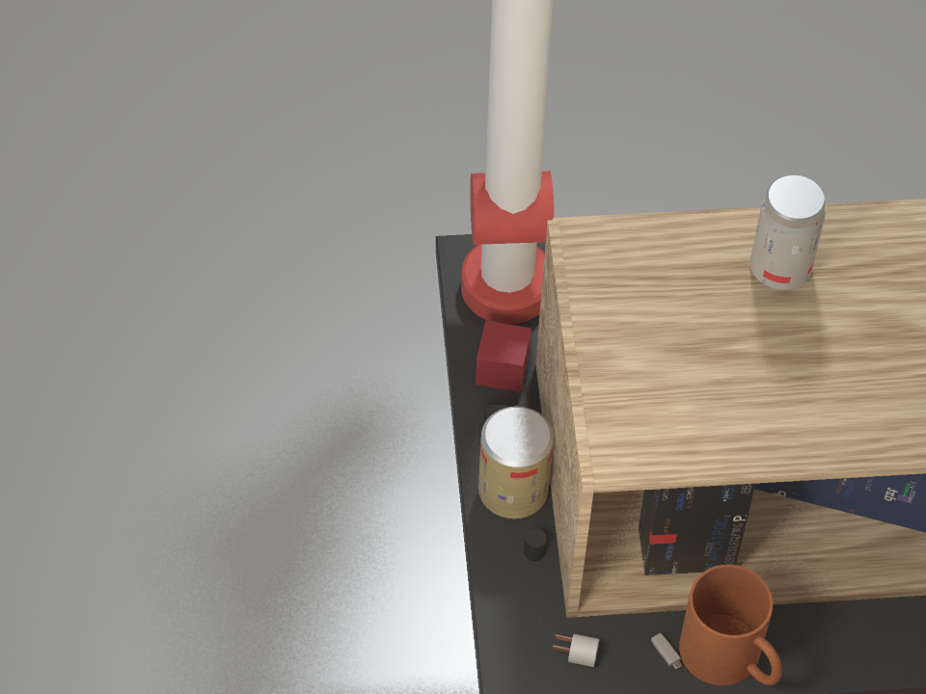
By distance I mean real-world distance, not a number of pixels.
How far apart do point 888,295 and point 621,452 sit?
13.05 inches

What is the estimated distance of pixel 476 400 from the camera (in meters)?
2.51

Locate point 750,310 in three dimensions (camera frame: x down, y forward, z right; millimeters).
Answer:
(-36, 2270, 284)

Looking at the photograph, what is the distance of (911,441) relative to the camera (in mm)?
2185

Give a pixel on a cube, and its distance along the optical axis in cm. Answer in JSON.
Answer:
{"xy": [503, 356], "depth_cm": 247.9}

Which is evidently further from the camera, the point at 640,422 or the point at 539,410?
the point at 539,410

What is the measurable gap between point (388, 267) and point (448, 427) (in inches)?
11.50

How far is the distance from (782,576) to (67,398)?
4.065 feet

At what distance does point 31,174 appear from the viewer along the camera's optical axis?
11.344 feet

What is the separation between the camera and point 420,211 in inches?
135.18

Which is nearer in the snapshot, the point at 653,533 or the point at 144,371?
the point at 653,533

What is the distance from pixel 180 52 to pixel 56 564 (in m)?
0.93

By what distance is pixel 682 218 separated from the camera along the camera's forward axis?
2335mm

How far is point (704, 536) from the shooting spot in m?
2.31

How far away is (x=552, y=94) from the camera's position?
11.719ft

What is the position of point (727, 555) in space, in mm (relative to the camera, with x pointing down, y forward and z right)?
(213, 2351, 270)

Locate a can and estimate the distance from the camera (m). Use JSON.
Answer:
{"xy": [515, 462], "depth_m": 2.332}

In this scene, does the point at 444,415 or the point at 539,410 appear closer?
the point at 539,410

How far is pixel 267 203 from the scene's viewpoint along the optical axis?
3.44 metres
